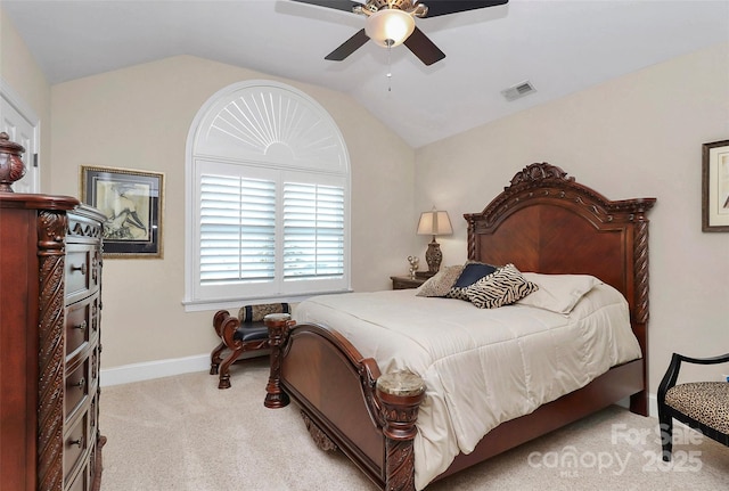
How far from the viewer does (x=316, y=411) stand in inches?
90.1

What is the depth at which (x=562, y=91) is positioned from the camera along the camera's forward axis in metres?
3.21

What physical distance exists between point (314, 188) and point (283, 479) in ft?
9.73

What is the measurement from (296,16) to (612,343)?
3.31 m

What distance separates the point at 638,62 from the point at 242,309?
3919mm

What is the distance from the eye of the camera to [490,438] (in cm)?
182

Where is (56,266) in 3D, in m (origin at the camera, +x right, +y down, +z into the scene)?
(-0.84, 0.06, 1.01)

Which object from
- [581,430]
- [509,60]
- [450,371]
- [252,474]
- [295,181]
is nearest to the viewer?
[450,371]

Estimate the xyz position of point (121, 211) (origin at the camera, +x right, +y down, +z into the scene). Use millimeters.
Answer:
(-2168, -305, 3289)

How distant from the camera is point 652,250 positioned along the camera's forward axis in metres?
2.72

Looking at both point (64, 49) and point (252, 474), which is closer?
point (252, 474)

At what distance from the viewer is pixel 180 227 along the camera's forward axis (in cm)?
354

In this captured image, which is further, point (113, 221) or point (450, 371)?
point (113, 221)

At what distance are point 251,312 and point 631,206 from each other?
3.39 meters

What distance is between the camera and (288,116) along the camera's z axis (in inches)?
160

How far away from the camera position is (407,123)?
4562 millimetres

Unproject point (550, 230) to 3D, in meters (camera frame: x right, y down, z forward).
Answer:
(1.64, -0.13, 3.25)

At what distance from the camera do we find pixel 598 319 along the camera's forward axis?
8.08 ft

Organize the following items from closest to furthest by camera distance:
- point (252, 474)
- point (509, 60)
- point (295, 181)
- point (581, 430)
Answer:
1. point (252, 474)
2. point (581, 430)
3. point (509, 60)
4. point (295, 181)

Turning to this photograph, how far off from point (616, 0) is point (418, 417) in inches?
109

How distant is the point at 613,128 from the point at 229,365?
12.2 feet

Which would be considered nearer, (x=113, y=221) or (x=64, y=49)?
(x=64, y=49)

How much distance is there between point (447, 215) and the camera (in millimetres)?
4379
